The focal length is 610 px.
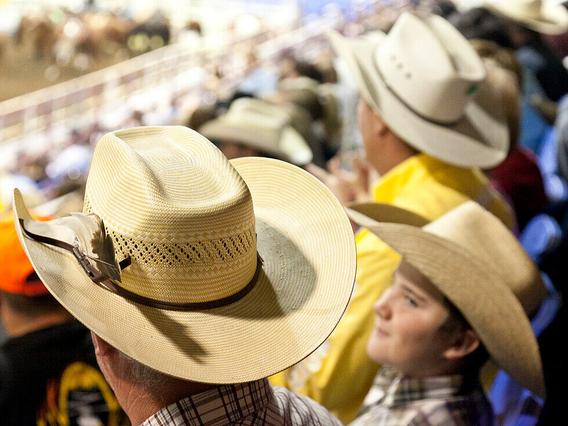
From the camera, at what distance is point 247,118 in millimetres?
3386

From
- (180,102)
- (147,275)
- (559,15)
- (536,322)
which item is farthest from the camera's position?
(559,15)

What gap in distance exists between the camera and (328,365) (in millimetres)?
1683

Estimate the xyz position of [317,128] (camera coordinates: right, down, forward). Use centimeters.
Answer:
(26, -67, 476)

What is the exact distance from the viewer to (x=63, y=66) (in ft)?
21.5

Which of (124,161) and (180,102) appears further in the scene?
(180,102)

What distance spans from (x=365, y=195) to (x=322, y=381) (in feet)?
3.17

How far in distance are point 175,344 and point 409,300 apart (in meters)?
0.75

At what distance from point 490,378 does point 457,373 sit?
0.48 meters

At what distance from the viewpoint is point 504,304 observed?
1.38 metres

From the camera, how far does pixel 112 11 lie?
6225 mm

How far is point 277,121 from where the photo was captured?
348cm

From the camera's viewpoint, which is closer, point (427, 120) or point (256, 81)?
point (427, 120)

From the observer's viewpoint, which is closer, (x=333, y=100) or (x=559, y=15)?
(x=333, y=100)

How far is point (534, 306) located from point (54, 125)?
3.77 metres

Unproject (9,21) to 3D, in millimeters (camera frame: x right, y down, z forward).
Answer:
(-2530, -1765, 5605)

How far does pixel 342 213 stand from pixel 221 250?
10.1 inches

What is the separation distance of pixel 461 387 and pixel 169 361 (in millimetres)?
868

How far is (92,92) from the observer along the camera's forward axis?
494 centimetres

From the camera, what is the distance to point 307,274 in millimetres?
1077

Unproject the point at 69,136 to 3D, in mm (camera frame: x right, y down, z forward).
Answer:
(-1451, -515, 4115)

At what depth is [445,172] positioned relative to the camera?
2218 millimetres

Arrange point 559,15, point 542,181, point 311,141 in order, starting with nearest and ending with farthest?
point 542,181 → point 311,141 → point 559,15
